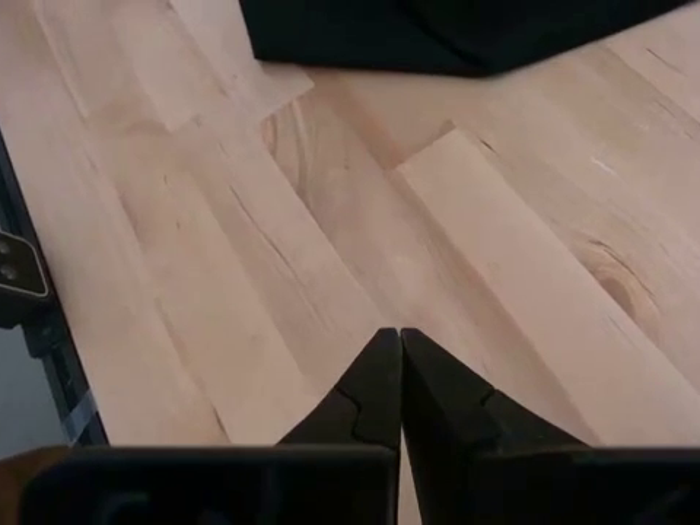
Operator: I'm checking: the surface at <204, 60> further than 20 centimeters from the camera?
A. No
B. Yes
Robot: B.
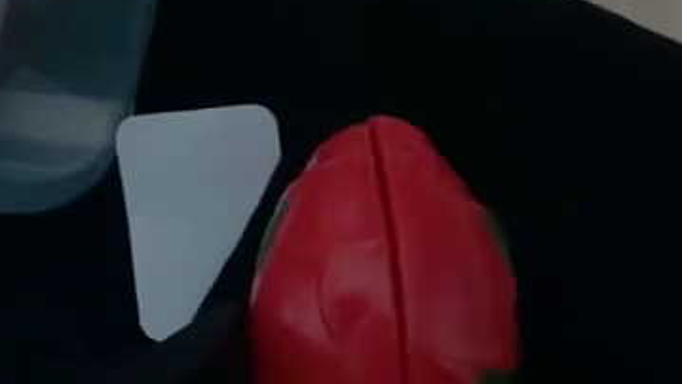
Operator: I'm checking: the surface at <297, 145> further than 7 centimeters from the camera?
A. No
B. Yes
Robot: B.
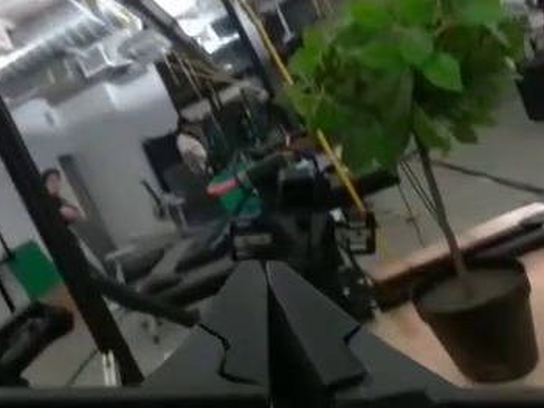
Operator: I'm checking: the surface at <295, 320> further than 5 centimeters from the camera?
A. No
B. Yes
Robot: B.
